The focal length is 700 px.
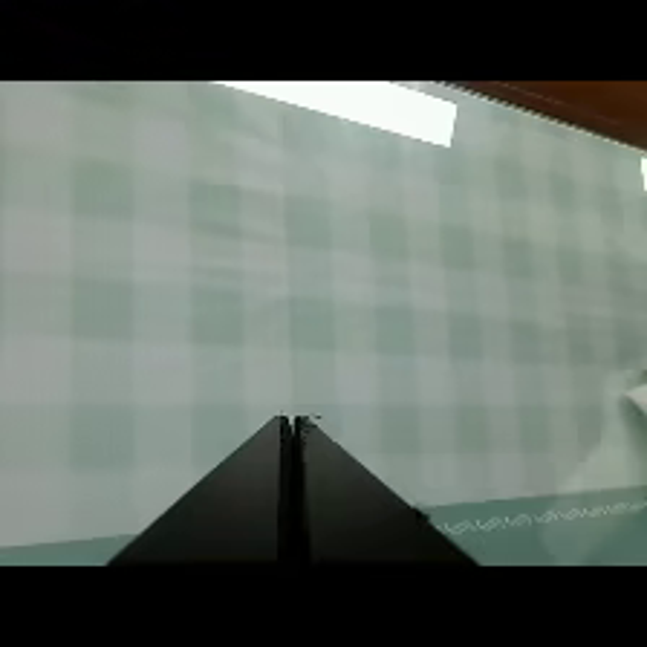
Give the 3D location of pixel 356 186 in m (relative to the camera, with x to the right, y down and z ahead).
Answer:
(0.044, -0.118, 0.550)

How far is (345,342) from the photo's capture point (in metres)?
0.522

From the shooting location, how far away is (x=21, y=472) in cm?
39.0

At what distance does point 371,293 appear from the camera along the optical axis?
1.779 ft

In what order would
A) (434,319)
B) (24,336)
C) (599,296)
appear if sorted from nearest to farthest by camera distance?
(24,336) → (434,319) → (599,296)

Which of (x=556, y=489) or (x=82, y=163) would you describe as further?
(x=556, y=489)

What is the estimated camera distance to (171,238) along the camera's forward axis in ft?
1.511

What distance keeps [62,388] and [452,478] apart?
31.3 cm

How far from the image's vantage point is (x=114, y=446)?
41.9 cm

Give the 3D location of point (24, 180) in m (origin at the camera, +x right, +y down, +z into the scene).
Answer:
(-0.166, -0.093, 0.416)

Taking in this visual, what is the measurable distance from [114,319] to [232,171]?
0.140 meters

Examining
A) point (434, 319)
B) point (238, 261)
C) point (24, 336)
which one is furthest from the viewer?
point (434, 319)

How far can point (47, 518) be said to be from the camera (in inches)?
15.48

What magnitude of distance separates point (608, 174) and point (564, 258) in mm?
133

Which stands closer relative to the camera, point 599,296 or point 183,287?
point 183,287

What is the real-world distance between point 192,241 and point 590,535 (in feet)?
1.474

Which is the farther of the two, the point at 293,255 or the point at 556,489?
the point at 556,489

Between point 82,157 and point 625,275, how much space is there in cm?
55.7

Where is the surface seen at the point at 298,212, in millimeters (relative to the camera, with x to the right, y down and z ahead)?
(-2, -91, 517)

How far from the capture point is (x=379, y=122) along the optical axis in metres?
0.574

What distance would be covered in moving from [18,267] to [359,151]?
0.927 feet

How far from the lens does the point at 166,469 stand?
0.434m

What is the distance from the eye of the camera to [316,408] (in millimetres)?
500
